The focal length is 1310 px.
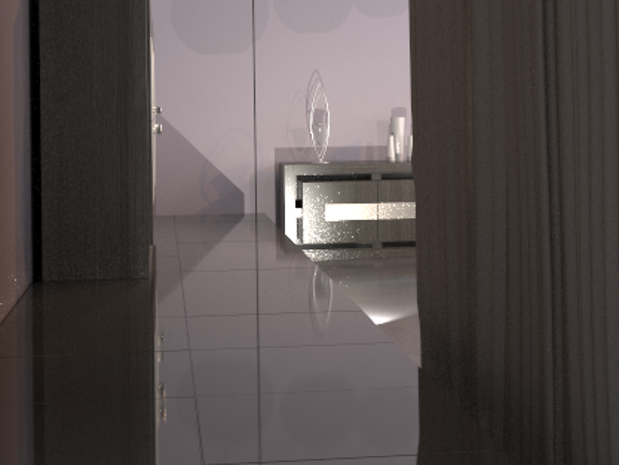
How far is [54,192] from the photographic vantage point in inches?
178

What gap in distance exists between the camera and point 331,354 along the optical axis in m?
3.12

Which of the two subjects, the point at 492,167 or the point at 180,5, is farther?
the point at 180,5

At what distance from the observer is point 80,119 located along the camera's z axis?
14.8 ft

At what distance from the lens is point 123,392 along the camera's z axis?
274 centimetres

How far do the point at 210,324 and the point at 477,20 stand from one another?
3.85 ft

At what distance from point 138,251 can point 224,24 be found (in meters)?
3.53

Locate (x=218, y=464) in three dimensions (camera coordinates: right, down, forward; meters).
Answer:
(-0.15, 0.37, 2.18)

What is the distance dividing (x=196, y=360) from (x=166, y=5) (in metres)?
5.03

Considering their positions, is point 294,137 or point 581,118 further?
point 294,137

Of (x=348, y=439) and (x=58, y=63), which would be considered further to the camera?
(x=58, y=63)

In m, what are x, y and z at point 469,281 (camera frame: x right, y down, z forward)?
(0.38, 0.11, 3.12)

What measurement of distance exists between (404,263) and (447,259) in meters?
4.14

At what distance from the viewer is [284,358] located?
3072 mm

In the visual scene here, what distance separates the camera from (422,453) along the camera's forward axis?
2.22m

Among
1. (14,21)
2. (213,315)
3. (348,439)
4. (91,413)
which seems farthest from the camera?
(14,21)

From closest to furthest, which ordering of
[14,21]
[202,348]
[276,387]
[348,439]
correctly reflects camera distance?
[348,439] < [276,387] < [202,348] < [14,21]

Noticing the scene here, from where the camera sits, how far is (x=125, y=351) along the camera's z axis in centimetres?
320

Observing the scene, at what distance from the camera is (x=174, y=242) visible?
5767mm

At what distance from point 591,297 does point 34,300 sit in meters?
2.31

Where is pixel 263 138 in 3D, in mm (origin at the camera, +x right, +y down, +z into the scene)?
(-277, -565, 7924)

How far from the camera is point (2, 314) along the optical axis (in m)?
3.71

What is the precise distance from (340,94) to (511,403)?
5.35 metres
